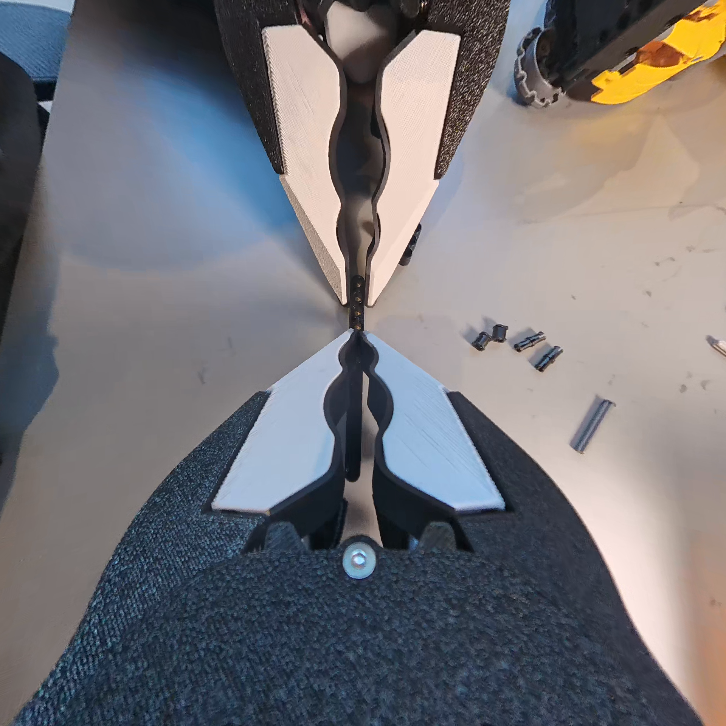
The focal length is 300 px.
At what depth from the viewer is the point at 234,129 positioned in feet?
0.601

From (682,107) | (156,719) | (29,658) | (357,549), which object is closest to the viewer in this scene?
(156,719)

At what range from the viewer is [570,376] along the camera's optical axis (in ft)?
0.533

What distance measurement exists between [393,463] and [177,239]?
0.174m

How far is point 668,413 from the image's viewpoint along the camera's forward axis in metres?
0.160

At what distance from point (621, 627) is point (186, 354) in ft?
0.590

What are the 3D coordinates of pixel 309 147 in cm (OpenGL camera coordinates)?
(-2.0, 8.2, -11.6)

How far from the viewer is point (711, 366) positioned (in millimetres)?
165

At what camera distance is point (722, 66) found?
0.657 ft

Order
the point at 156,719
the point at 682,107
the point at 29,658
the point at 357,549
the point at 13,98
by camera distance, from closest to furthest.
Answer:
the point at 156,719 < the point at 357,549 < the point at 29,658 < the point at 13,98 < the point at 682,107

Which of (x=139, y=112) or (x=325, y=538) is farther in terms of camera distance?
(x=139, y=112)

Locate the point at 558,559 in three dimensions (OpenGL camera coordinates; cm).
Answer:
(3.6, -3.6, -5.6)

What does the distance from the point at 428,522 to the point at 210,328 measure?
146 mm

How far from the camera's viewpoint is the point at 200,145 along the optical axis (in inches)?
7.11

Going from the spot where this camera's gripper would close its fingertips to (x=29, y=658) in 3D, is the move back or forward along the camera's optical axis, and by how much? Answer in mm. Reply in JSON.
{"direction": "back", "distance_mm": 19}

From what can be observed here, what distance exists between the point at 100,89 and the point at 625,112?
0.325 metres

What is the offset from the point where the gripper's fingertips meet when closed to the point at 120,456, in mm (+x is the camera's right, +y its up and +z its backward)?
(-119, -60, 3)

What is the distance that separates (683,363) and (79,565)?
1.049 feet

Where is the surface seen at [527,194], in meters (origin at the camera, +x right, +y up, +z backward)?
(0.098, 0.100, -0.181)

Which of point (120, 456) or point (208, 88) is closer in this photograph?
point (120, 456)

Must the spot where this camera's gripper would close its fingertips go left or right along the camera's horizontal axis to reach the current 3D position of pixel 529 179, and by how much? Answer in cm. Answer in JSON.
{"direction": "right", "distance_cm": 10.0}

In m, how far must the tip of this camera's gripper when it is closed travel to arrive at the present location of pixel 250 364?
0.062

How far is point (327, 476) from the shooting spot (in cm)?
7.0

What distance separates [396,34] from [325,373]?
4.96 inches

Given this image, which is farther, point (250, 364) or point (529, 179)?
point (529, 179)

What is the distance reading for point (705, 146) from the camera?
0.621 ft

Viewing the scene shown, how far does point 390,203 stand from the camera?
12.7 cm
